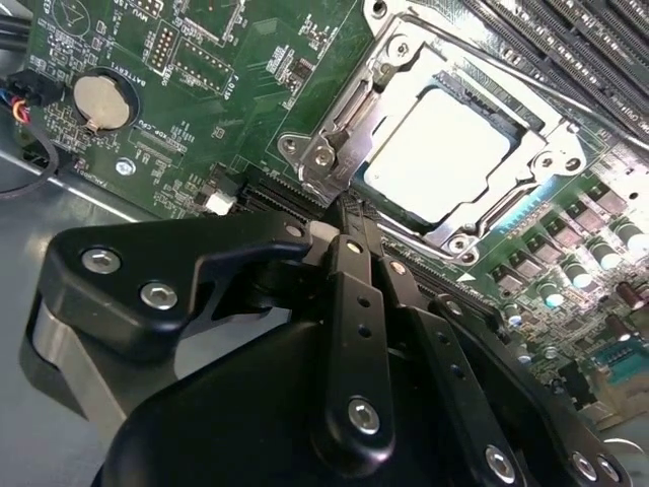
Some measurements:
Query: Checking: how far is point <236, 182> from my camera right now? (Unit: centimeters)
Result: about 14.8 centimeters
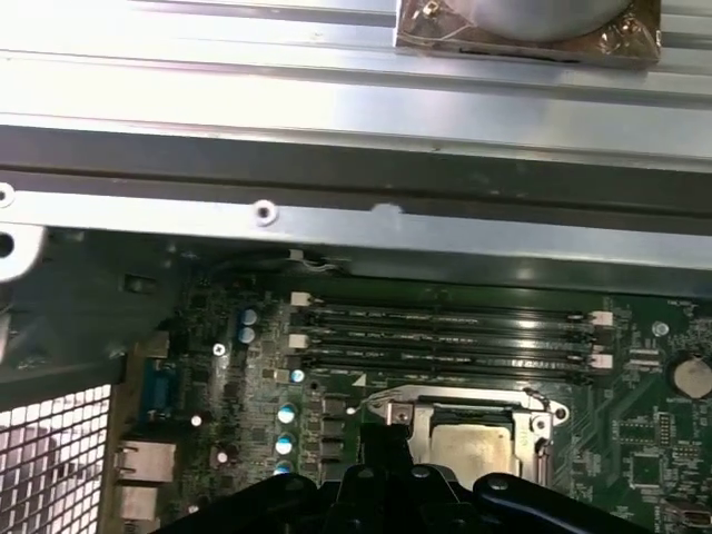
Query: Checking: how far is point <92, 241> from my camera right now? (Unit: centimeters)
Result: about 11.7 centimeters
